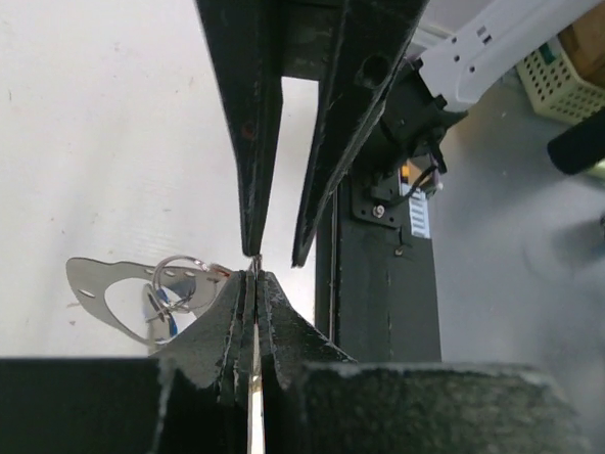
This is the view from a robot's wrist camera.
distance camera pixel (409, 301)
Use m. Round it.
Around 0.53 m.

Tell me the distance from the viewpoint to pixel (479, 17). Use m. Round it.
Its depth is about 0.41 m.

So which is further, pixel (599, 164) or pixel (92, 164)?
Pixel (599, 164) lies farther out.

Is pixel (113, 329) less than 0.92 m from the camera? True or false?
True

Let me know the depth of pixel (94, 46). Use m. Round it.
Pixel (94, 46) sits about 0.48 m away.

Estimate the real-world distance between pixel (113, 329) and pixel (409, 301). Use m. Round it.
Just about 0.32 m.

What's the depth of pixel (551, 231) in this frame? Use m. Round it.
Maybe 0.69 m.

